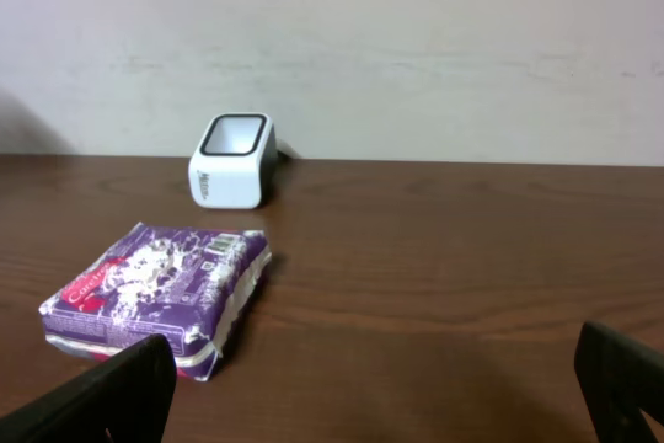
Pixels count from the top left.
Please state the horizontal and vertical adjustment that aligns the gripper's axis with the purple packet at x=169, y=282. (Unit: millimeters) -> Left 142 millimeters and down 87 millimeters
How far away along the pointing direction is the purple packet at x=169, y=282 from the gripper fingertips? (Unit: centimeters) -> ~16.7 centimeters
